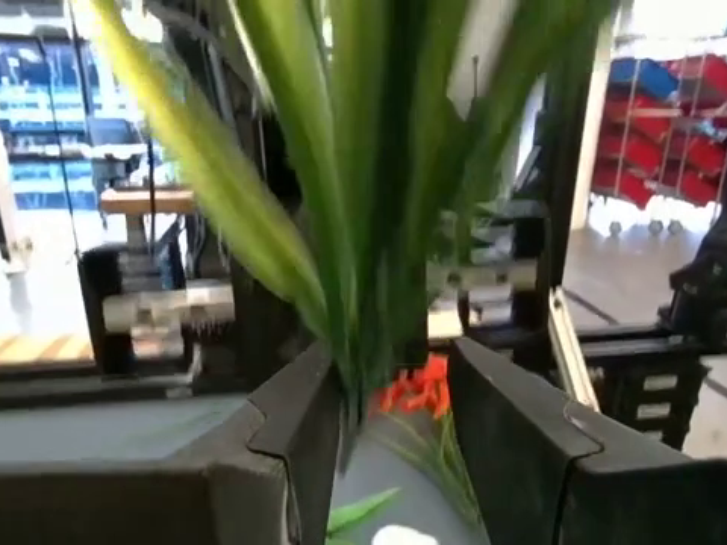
### What's the range from the camera to the point at (688,135)?
3.91 meters

### What's the range from the camera to the point at (712,308)?
0.61 meters

### From the camera, how far is the point at (676,124)?
3.95 meters

### Roughly how far is the point at (652,153) from the point at (688,135) in the actual scene?
0.27 meters

### which one is more distant the point at (40,223) or the point at (8,283)
The point at (40,223)

